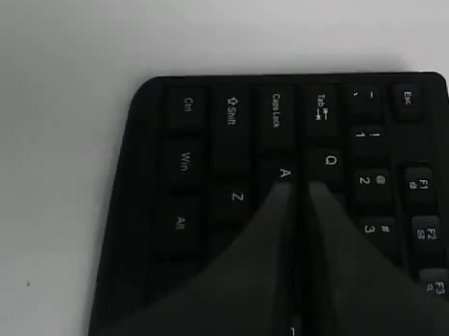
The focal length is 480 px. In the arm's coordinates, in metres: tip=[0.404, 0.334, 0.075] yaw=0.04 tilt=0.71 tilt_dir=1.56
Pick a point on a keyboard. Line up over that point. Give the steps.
Keyboard: pixel (210, 141)
Where the gripper would land: (282, 259)
Error right in the image ≈ -0.031 m
Error up in the image ≈ 0.045 m
Image right, in the arm's axes = (cos(yaw), sin(yaw)) = (cos(0.04), sin(0.04)) = (0.999, 0.040)
Image up, in the arm's axes = (-sin(yaw), cos(yaw)) = (-0.040, 0.999)
Move = error right × image right + error up × image up = -0.031 × (0.999, 0.040) + 0.045 × (-0.040, 0.999) = (-0.033, 0.044) m
Target = tip + move = (0.404, 0.334) + (-0.033, 0.044) = (0.371, 0.378) m
Distance to move = √((-0.033)² + 0.044²) = 0.055 m
Lined up before the move (within 0.02 m)? 0.055 ≥ 0.02, so no
